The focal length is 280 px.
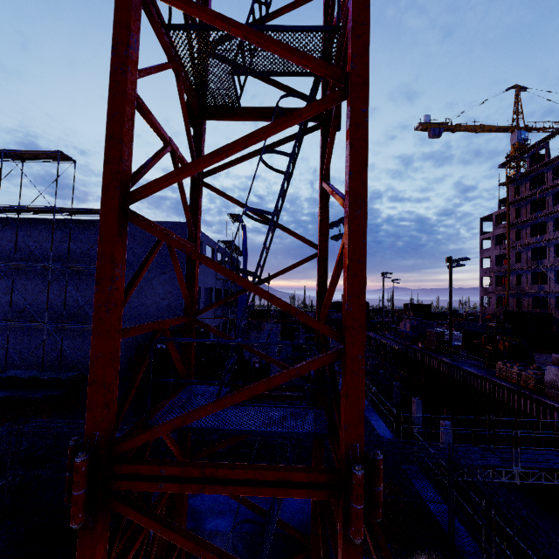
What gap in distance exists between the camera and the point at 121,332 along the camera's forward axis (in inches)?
111

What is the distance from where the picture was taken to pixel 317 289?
4.88 metres

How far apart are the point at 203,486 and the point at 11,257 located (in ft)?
89.7

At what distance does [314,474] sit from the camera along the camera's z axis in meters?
2.50

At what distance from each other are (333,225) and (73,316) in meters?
20.0

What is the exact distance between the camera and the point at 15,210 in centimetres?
2022

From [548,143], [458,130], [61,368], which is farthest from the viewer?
[458,130]

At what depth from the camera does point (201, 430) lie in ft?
10.8

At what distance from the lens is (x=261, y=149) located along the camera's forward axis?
5.07 meters

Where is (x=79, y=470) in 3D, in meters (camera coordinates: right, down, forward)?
(-1.66, 1.58, 2.32)

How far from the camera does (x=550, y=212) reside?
42031 millimetres

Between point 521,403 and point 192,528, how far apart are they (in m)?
24.9

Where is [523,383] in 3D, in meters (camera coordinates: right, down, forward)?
(18.67, 7.92, 21.38)

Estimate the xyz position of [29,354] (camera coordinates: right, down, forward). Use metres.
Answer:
(-18.58, 5.54, 20.75)

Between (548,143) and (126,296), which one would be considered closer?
(126,296)

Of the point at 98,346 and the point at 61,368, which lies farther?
the point at 61,368

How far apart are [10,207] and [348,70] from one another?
25.9m

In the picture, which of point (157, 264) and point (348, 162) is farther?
point (157, 264)

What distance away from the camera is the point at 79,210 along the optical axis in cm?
1994

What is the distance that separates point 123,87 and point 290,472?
155 inches

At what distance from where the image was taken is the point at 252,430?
129 inches

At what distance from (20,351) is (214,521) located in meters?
23.9

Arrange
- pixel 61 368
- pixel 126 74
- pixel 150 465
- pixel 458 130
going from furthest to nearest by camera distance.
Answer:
pixel 458 130 > pixel 61 368 > pixel 126 74 > pixel 150 465
